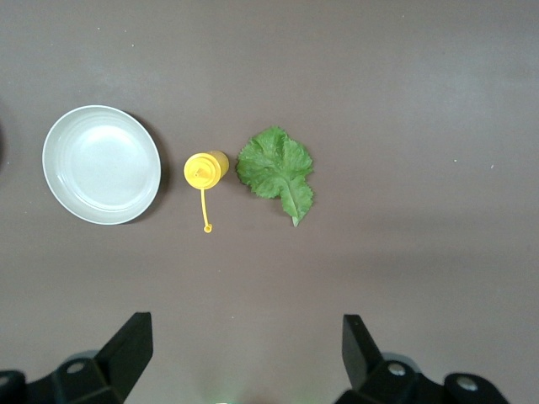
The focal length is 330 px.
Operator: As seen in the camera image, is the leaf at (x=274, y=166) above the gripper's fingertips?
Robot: Yes.
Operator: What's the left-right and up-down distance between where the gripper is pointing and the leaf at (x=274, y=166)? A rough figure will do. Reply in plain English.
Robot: Lining the jaws up with the leaf at (x=274, y=166) requires a translation of 2 cm to the right and 8 cm up.
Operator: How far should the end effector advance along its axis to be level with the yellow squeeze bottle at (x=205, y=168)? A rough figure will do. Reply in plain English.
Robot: The approach-axis offset between the TCP and the yellow squeeze bottle at (x=205, y=168) is 26 cm.
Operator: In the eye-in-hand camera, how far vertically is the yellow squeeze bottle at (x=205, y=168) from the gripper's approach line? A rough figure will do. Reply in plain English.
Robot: For the arm to point straight at the yellow squeeze bottle at (x=205, y=168), its up/down shift in the gripper's own frame is 7 cm up.
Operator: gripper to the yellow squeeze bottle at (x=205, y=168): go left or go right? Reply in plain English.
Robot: For alignment with the yellow squeeze bottle at (x=205, y=168), the direction of travel is left.
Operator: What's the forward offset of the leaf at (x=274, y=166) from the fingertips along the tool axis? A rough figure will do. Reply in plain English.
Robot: The approach-axis offset between the TCP and the leaf at (x=274, y=166) is 39 cm.
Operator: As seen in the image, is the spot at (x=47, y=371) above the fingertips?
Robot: No.
